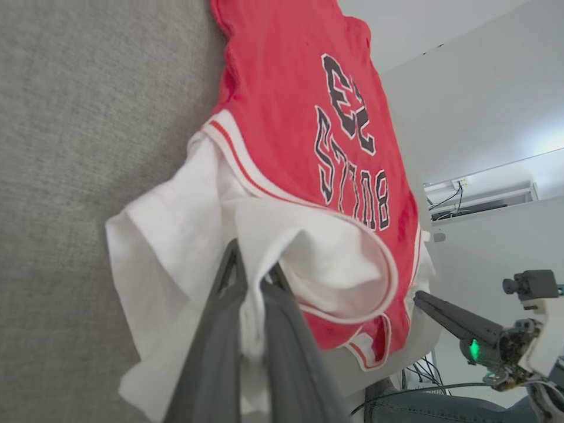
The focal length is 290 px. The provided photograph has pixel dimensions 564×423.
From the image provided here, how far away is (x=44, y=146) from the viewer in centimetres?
8.6

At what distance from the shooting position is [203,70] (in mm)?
139

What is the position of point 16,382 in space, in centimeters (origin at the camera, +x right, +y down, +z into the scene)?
(-8.2, 5.4, 7.9)

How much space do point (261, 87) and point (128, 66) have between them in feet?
0.223

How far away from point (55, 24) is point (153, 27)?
4.1 cm

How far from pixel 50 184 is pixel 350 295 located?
4.33 inches

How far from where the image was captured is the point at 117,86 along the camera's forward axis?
106 mm

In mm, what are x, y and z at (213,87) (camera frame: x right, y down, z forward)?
(-35, -63, 143)

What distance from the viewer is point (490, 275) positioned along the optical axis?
4.595ft

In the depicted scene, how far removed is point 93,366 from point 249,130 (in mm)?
116

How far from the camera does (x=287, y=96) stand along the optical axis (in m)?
0.174

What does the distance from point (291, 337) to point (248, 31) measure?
157mm

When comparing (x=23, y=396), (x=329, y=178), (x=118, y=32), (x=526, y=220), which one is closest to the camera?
(x=23, y=396)

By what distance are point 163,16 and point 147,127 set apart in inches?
2.23

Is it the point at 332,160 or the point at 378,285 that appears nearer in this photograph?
the point at 378,285

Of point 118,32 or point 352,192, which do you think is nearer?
point 118,32

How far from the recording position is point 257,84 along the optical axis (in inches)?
5.98

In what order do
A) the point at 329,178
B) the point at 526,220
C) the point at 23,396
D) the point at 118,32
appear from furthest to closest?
1. the point at 526,220
2. the point at 329,178
3. the point at 118,32
4. the point at 23,396

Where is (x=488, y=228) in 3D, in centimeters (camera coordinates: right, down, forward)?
(97.7, 8.2, 146.3)

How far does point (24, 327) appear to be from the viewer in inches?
3.20

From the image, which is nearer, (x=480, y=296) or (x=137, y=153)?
(x=137, y=153)

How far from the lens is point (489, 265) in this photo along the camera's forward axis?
141.5 centimetres

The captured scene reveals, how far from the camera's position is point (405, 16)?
63.8cm
